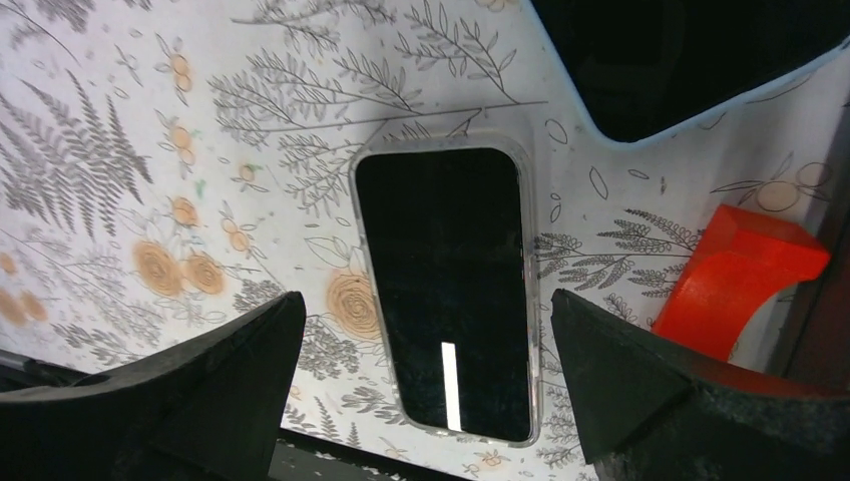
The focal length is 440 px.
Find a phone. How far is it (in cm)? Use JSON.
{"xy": [441, 204], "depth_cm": 17.7}
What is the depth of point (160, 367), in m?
0.082
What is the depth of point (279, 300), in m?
0.130
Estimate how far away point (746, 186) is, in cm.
14.3
